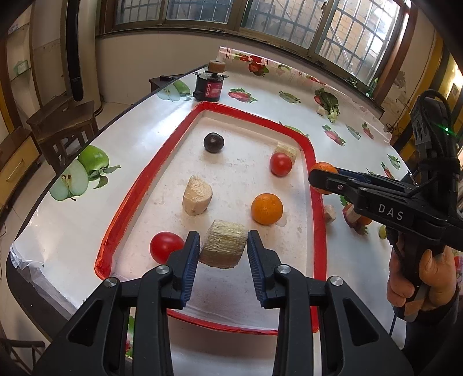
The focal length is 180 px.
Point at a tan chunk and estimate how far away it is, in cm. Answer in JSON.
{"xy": [225, 240], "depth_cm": 11.4}
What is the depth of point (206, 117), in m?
0.302
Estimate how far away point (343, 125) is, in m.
0.490
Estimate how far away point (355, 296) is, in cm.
5.0
